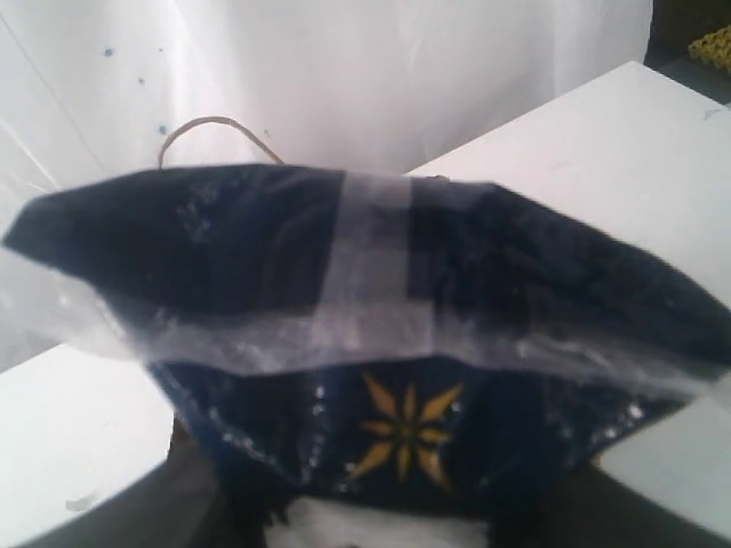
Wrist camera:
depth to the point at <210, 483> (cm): 7.3
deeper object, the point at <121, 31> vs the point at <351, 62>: point at <351, 62>
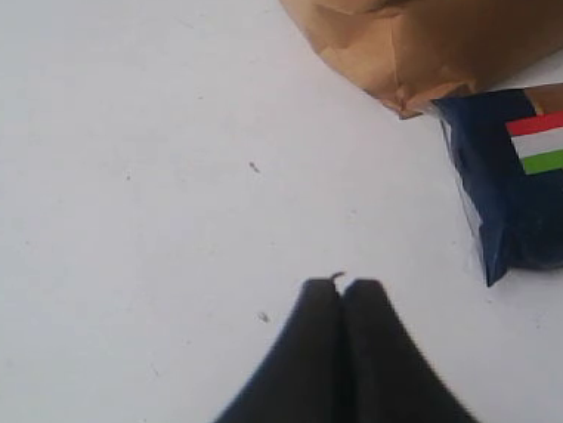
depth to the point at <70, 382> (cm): 27.1
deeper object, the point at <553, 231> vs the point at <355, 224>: point at <355, 224>
